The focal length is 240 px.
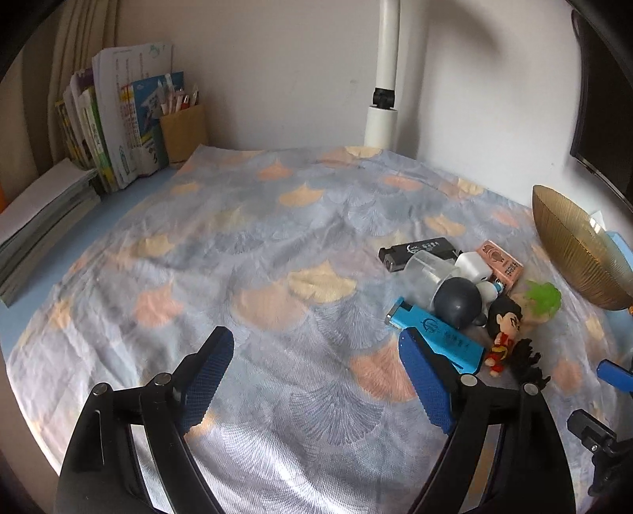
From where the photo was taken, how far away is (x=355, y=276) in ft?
0.66

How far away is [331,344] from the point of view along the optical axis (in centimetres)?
15.5

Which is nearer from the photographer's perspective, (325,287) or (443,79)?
(325,287)

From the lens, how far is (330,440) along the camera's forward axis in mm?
109

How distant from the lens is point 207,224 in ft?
0.83

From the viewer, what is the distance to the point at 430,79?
0.28 meters

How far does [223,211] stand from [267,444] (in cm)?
24.8

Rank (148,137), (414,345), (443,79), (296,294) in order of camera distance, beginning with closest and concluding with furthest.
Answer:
(414,345)
(296,294)
(443,79)
(148,137)

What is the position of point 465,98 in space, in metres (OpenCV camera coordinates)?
(0.258, -0.283, 0.279)

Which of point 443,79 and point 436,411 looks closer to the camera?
point 436,411

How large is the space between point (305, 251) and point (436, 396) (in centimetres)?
17.2

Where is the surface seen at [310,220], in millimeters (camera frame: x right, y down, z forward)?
(-3, -47, 257)

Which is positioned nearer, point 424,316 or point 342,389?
point 342,389

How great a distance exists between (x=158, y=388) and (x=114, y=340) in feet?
0.44

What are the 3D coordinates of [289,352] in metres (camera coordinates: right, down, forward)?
(-0.015, 0.057, 0.150)

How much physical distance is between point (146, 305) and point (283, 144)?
15.29 inches

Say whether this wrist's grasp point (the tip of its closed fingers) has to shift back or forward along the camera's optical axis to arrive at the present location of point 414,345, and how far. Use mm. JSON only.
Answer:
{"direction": "back", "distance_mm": 36}

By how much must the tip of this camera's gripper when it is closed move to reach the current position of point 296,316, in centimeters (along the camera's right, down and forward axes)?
(-1.1, 0.2, 4.1)

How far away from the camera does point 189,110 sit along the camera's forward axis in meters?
0.35

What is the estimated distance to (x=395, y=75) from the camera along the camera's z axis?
0.25m

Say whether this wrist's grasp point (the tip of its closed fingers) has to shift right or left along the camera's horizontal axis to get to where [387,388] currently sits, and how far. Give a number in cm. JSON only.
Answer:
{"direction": "right", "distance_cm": 4.6}

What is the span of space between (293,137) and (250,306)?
367 millimetres

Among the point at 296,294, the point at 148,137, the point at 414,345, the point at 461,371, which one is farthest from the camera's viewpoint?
the point at 148,137

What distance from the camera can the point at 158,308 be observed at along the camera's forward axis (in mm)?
168

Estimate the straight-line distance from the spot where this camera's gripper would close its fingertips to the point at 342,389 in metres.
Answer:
0.04

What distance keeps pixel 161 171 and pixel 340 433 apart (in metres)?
0.52

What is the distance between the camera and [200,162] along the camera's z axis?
38.2 centimetres
